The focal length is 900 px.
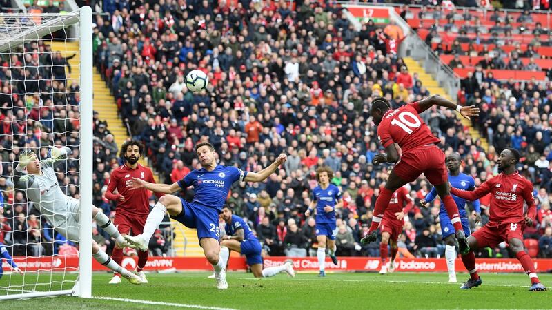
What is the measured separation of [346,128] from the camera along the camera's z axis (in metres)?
30.7

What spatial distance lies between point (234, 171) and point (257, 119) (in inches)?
628

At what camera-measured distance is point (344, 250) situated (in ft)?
85.6

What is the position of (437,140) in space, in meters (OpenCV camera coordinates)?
(2.39, -0.21, 13.25)

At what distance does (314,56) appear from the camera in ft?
108

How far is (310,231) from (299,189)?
6.35ft

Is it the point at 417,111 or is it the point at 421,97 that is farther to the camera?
the point at 421,97

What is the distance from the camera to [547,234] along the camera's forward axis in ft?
89.5

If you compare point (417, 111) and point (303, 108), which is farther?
point (303, 108)

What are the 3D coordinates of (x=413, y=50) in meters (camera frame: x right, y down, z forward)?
(6.01, -4.57, 39.22)

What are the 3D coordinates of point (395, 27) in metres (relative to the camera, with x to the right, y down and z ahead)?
(5.17, -5.53, 39.00)

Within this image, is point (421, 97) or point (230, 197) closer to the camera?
point (230, 197)

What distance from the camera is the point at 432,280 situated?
1845cm

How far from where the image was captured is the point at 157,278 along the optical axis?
18469mm

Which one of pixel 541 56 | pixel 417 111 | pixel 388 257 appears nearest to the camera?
pixel 417 111

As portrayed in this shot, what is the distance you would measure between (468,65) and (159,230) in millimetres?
18761

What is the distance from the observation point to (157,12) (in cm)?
3180

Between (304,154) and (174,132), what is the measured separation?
4.23 m

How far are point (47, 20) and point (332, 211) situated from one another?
10.4m

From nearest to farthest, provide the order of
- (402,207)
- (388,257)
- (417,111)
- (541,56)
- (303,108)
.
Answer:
(417,111)
(402,207)
(388,257)
(303,108)
(541,56)

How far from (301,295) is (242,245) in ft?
18.8

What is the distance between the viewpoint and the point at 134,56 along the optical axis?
1169 inches

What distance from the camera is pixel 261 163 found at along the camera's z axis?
2767cm
